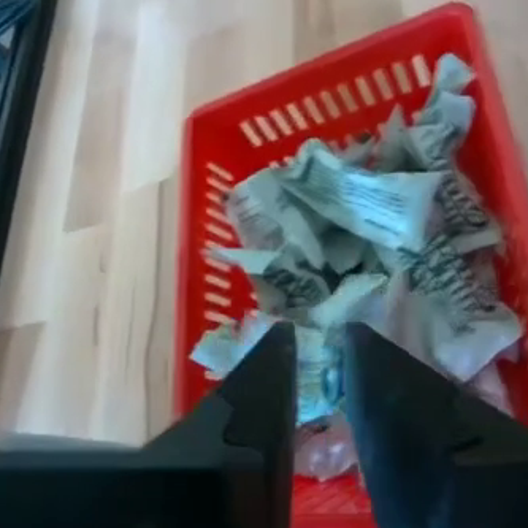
Does the ray from the fingers go within 0.81 in of the red basket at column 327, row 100?
nope
How far from the camera would you say the red basket is? Tell me briefly.
Looks like 7.7 in.
